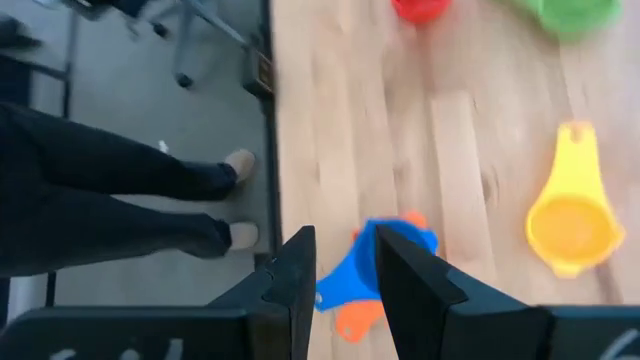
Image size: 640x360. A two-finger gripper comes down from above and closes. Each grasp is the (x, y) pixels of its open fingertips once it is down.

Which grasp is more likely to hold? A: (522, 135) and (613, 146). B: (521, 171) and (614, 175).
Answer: B

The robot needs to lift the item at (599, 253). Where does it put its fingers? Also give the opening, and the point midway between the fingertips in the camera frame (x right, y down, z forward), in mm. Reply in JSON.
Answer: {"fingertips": [[506, 208], [608, 197]], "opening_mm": 86, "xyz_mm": [236, 20, 316]}

